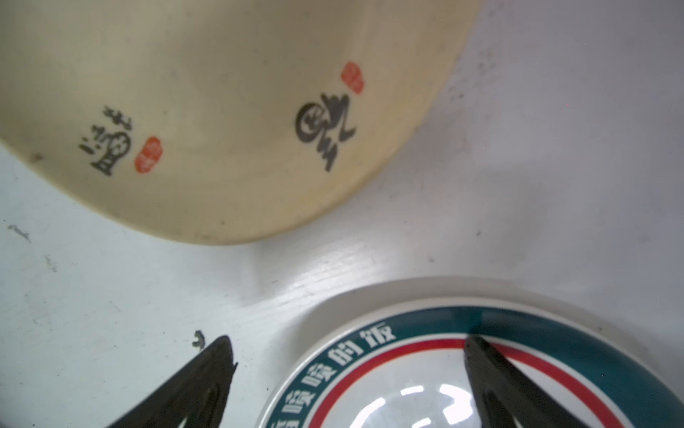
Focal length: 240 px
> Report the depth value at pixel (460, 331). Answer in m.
Around 0.092 meters.
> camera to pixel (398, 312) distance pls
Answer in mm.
Around 94 millimeters.
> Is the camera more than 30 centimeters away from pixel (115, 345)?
Nope.
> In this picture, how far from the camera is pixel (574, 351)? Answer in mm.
Around 87 millimeters.
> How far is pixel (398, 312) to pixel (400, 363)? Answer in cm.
Around 2.6 centimeters.
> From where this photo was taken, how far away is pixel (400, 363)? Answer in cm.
Around 10.3 centimeters.
